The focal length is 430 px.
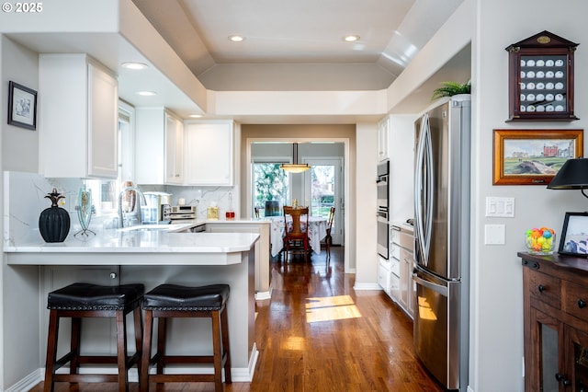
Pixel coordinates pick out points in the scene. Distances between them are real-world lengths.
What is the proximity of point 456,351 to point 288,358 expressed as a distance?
1.19 meters

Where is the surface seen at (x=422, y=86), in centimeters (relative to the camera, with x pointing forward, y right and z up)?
(382, 113, 96)

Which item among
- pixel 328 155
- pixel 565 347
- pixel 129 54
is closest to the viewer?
pixel 565 347

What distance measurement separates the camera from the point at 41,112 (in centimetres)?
285

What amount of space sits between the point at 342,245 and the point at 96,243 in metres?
7.49

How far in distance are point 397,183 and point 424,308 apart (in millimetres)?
2215

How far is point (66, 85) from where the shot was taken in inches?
112

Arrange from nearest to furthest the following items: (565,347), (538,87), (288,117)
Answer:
(565,347) < (538,87) < (288,117)

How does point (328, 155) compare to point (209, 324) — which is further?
point (328, 155)

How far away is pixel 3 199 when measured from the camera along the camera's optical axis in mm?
2490

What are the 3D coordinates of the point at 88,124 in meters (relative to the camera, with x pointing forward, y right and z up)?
(2.91, -1.38, 0.48)

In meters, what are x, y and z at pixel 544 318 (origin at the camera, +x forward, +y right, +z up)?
(2.14, 1.24, -0.61)

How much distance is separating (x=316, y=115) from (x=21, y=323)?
3.49 m

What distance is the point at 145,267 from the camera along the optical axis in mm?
2775

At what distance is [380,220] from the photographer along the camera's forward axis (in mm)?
5258

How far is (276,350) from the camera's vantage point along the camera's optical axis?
3340 mm

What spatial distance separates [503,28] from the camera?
2.44m

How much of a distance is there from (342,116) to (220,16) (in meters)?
1.77

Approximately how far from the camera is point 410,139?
491 centimetres

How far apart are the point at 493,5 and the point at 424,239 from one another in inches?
58.0

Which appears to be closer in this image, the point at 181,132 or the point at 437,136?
the point at 437,136

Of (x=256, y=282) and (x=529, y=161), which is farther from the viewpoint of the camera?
(x=256, y=282)

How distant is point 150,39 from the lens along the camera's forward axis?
10.0ft
